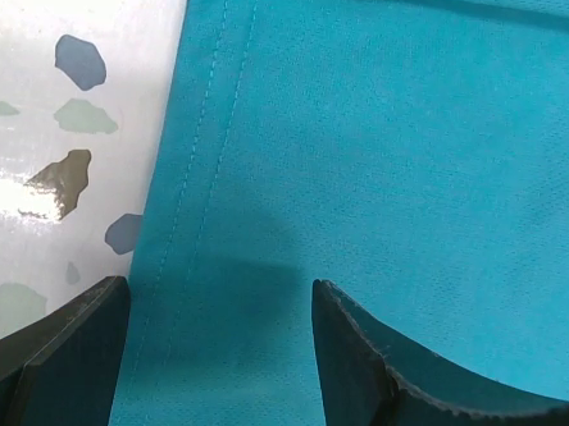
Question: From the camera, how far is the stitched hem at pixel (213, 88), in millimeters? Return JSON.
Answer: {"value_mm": 141}

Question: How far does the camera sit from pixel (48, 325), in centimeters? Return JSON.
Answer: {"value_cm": 9.8}

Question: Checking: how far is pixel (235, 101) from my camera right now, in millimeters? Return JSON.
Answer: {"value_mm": 144}

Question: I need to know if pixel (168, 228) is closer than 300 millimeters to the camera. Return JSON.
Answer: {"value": true}

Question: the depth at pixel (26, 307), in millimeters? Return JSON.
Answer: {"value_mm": 146}

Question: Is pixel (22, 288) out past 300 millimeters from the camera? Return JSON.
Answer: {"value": false}

